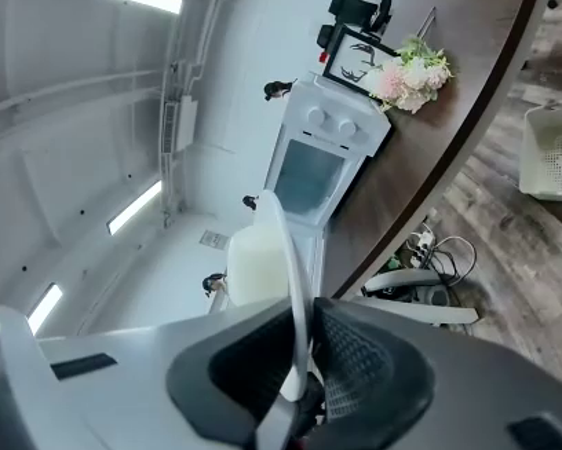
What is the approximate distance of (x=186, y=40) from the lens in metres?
2.394

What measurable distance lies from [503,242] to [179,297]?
4.259m

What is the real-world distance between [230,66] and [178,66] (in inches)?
33.03

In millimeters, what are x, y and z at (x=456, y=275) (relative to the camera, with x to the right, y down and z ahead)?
(920, 303, 878)

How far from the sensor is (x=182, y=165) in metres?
4.262

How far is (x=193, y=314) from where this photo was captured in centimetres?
348.9

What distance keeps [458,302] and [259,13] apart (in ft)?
13.298

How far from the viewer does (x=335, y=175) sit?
0.654 m

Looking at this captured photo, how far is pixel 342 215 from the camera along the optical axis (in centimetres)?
62.5

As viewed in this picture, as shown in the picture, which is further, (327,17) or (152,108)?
(152,108)

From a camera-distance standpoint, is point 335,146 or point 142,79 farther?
point 142,79

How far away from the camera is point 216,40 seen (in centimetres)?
258.0

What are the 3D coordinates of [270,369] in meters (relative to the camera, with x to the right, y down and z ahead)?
(-0.006, 0.066, 0.088)

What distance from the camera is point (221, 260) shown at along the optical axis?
14.018ft

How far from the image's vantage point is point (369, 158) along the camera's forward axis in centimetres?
53.3

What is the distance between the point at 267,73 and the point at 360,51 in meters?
3.169

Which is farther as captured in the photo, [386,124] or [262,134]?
[262,134]

